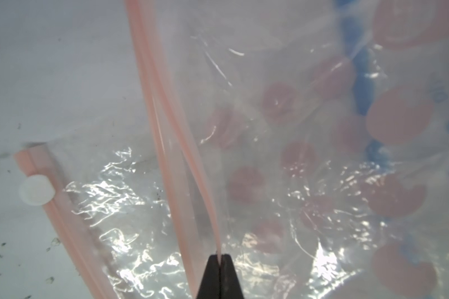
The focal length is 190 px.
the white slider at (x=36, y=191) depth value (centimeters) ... 11
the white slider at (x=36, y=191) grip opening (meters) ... 0.02
